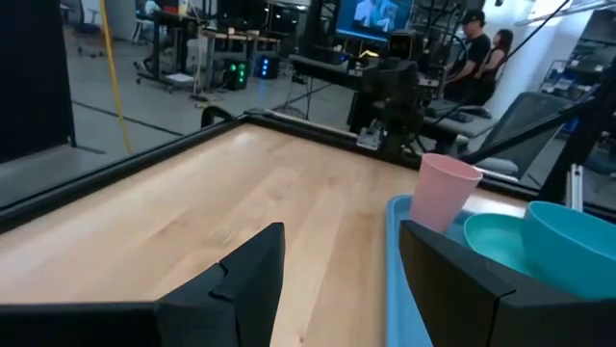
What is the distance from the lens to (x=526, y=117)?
1.61m

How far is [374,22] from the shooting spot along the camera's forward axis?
4.007ft

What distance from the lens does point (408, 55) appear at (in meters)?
0.55

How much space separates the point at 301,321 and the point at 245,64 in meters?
4.43

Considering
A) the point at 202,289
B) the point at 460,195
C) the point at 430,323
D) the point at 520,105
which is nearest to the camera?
the point at 202,289

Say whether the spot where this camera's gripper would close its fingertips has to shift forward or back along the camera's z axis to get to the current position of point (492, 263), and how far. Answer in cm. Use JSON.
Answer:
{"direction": "back", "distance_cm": 3.7}

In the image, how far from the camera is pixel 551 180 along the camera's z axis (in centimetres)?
67.0

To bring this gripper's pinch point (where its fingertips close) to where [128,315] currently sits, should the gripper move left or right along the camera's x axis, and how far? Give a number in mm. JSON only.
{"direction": "left", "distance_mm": 31}

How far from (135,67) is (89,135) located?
230.3 centimetres

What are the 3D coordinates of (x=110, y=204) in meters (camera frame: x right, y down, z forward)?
(-0.244, 0.034, 0.376)

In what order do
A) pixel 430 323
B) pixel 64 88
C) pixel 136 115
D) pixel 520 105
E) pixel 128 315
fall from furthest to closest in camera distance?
pixel 136 115 > pixel 64 88 > pixel 520 105 > pixel 430 323 > pixel 128 315

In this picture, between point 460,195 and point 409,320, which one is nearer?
point 409,320

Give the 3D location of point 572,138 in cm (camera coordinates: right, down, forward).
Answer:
(53.9, -7.8, 63.4)

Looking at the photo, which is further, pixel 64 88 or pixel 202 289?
pixel 64 88

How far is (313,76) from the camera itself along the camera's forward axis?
4.115ft

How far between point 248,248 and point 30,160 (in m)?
2.48

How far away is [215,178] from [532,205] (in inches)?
18.26

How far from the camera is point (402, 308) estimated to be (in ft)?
1.05

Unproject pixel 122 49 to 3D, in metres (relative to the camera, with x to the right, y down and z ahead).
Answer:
(-2.522, -1.702, 4.146)

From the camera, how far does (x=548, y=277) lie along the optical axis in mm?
389

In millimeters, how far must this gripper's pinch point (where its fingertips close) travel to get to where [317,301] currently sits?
224

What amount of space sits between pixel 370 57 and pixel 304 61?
2.339 ft

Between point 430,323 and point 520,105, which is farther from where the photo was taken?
point 520,105

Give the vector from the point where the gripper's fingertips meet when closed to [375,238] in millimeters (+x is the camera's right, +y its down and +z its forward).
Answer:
(81, 67, 324)

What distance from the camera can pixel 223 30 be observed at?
4011 millimetres

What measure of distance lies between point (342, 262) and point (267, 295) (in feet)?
0.99

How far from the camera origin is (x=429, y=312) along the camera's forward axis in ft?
0.28
